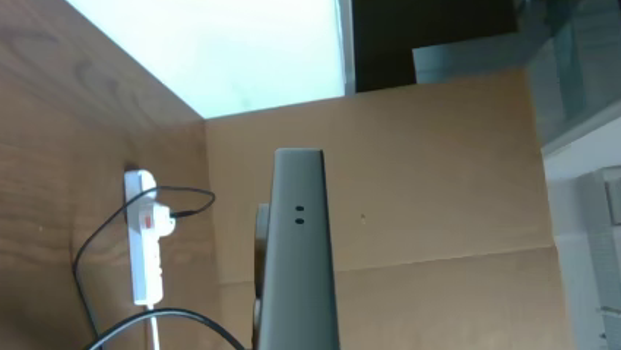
Measured from the camera, the point at [374, 208] is 110.1 cm away.
The distance between the camera and the point at [345, 104] comes out to 116.1 cm.
The point at [193, 239] is at a depth of 102.8 cm.
As for the point at [237, 251] and the point at [583, 245], the farther away is the point at [583, 245].
Looking through the camera, the point at [349, 142] is about 114.1 cm away.
The actual distance between the point at [583, 245] and the point at [193, 239] is close to 344.9 cm.
The depth at the point at [216, 142] is 121.6 cm.
